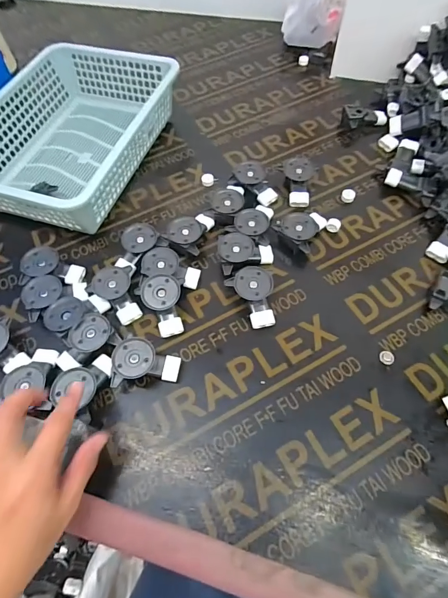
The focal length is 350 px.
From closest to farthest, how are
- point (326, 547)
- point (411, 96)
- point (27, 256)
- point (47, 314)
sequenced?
point (326, 547) < point (47, 314) < point (27, 256) < point (411, 96)

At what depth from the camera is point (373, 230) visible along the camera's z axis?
46.0cm

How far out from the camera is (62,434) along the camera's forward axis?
283 millimetres

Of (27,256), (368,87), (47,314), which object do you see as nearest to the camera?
(47,314)

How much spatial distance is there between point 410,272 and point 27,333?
1.490ft

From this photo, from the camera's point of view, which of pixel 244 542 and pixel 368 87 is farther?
pixel 368 87

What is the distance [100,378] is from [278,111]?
502 mm

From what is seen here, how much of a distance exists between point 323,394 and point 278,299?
0.117 m

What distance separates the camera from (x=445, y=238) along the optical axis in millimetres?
428

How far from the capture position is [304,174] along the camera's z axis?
0.477 metres

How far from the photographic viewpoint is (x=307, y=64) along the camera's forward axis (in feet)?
2.124

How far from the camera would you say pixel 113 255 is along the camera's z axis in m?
0.460

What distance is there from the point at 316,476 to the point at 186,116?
56.2 cm

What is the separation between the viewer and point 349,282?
0.424 metres

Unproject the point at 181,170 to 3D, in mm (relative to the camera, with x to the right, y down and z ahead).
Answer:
(-64, -190, 526)

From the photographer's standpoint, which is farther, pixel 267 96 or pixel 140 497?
pixel 267 96

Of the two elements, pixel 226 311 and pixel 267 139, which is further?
pixel 267 139

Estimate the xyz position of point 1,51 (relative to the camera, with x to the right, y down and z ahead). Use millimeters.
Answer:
(-406, -452, 647)

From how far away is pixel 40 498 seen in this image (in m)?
0.261

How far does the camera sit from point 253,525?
0.309m

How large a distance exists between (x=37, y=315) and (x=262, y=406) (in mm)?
266

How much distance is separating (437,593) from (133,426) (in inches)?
11.37

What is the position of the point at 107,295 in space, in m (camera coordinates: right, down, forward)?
(-0.133, -0.004, 0.404)
